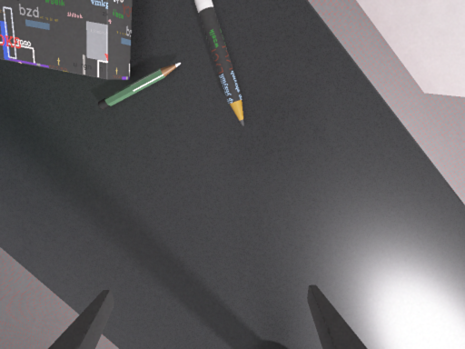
<question>Is the pencil located at <136, 86> leftward or rightward of the gripper? Use a full sentence.</question>
<answer>For alignment with the pencil located at <136, 86>, the direction of travel is left.</answer>
<question>How far do the arm's fingertips sit from the marker located at <221, 55>? Use a full sentence.</question>
<answer>The distance from the fingertips to the marker located at <221, 55> is 0.221 meters.</answer>
<question>How far must the end effector travel sideways and vertically to aim directly at the surface at <50, 81>? Use a full sentence.</question>
<answer>Centering the claw on the surface at <50, 81> means moving it 0.198 meters to the left and 0.087 meters up.</answer>
